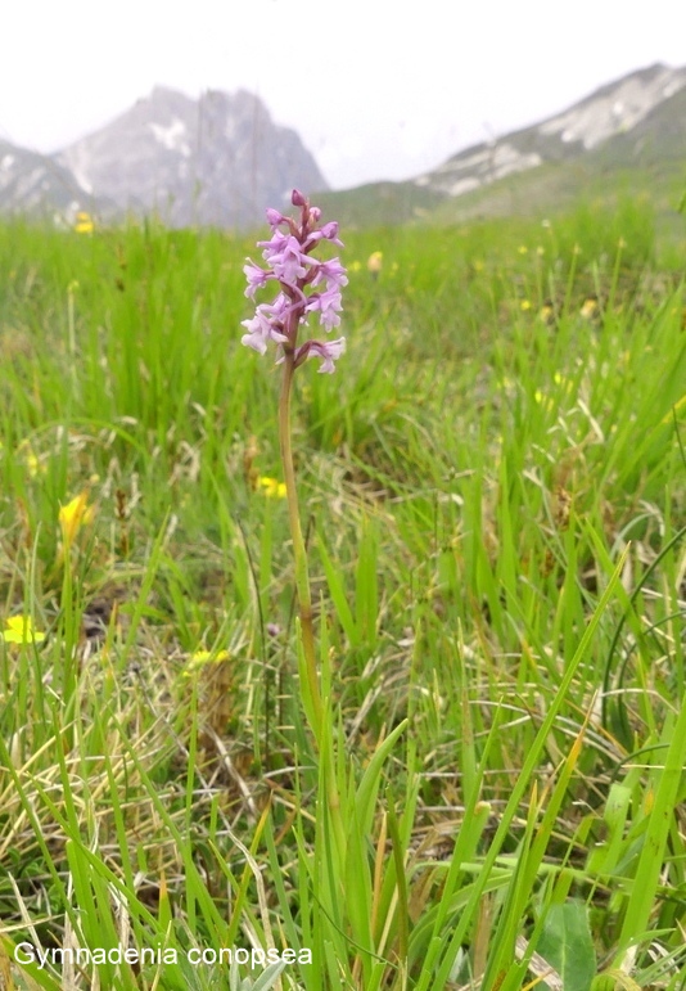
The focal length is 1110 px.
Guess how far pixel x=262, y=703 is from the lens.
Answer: 62.7 cm
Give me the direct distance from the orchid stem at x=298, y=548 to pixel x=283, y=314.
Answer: 9.0 cm
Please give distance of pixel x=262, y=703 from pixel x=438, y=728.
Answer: 11.7 cm
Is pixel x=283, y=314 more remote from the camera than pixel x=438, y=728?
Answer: no
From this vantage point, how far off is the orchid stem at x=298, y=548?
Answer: 42.0 cm
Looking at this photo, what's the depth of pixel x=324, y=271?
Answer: 43.1 cm
